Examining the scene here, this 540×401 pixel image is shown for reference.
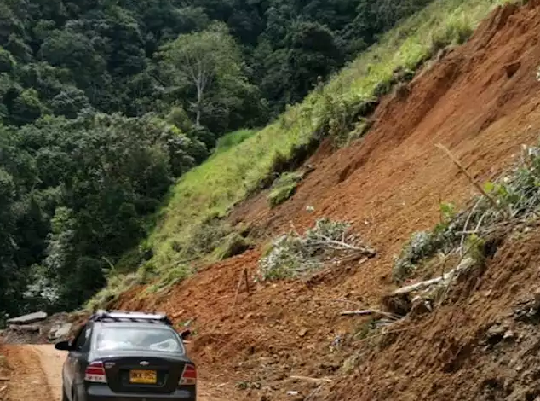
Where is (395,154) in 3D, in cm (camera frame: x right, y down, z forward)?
(307, -112, 2023)

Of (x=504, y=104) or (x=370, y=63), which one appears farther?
(x=370, y=63)

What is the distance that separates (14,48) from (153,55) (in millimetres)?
10898

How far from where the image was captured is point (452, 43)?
24160 mm

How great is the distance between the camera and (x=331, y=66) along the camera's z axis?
157ft

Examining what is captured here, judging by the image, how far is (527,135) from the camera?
1489 cm

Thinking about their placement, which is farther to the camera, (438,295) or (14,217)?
(14,217)

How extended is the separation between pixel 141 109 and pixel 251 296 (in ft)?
145

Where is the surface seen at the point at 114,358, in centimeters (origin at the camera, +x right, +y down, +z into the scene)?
(-194, 197, 1010)

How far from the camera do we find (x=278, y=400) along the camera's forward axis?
1184 cm

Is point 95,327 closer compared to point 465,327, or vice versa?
point 465,327

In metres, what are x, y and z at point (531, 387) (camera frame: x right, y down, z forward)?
(2.36, 1.69, 7.33)

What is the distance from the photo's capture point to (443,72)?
22.0 metres

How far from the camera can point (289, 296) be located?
15.7 m

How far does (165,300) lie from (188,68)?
3464cm

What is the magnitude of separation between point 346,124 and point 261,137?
1242 cm

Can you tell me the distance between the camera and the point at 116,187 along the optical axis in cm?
3724

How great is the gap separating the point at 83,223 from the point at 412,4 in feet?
66.5

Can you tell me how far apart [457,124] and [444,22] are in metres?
9.35

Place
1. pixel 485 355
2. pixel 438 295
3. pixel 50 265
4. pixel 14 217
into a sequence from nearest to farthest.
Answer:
pixel 485 355, pixel 438 295, pixel 50 265, pixel 14 217

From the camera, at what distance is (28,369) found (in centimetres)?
1664

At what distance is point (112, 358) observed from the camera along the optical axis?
398 inches

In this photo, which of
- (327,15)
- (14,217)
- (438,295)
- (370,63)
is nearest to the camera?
(438,295)
